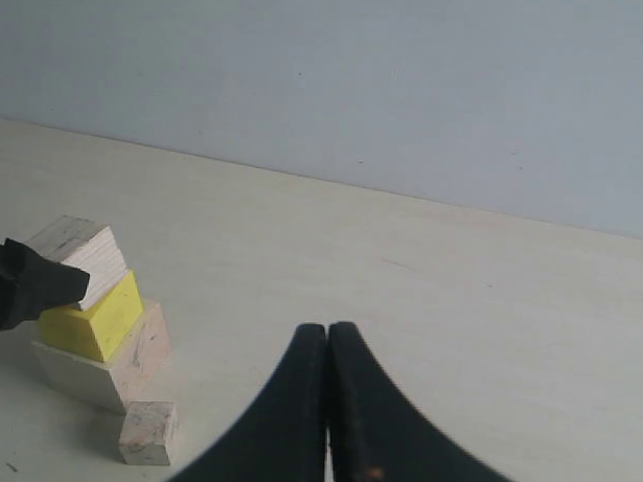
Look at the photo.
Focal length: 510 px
### What distance is there between the spot at (552, 251) and the spot at (104, 351)? In inches, please.
About 21.6 in apart.

### Depth estimate for the spot at (552, 251), please. In inches, please.
Roughly 26.9 in from the viewpoint.

### Can you tell how far the spot at (434, 282) is from the camera? In inches, please.
I'd estimate 25.0 in.

